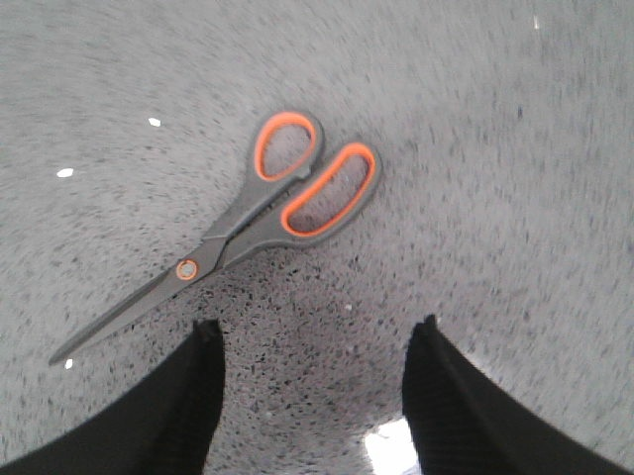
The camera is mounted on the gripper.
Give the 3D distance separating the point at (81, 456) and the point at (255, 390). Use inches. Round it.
I get 8 in.

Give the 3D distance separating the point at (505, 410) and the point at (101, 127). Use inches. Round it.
I get 11 in.

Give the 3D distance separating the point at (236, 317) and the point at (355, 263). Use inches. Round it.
I get 3 in.

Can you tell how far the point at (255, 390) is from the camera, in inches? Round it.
The camera is 10 in from the point at (255, 390).

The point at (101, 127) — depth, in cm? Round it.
Depth: 29 cm.

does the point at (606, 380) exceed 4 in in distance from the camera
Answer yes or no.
yes

